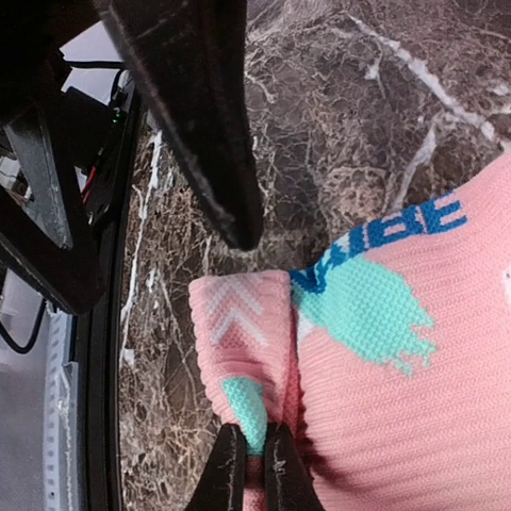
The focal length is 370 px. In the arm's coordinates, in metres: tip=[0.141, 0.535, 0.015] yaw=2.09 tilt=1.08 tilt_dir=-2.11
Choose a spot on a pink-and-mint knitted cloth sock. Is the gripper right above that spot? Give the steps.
Pink-and-mint knitted cloth sock: at (428, 362)
Spot straight below the gripper: (276, 439)
Offset right in the image ~ 0.049 m
Offset up in the image ~ 0.017 m
Image right, in the arm's axes = (cos(yaw), sin(yaw)) = (cos(2.09), sin(2.09)) = (-0.496, 0.868)
Image up, in the arm's axes = (-sin(yaw), cos(yaw)) = (-0.868, -0.496)
Move = offset right * image right + offset up * image up = 0.049 * (-0.496, 0.868) + 0.017 * (-0.868, -0.496) = (-0.039, 0.034) m
Goal = tip + move = (0.141, 0.535) + (-0.039, 0.034) = (0.102, 0.569) m
Distance to move = sqrt((-0.039)**2 + 0.034**2) = 0.052 m
Lined up (within 0.02 m)? 0.052 >= 0.02, so no
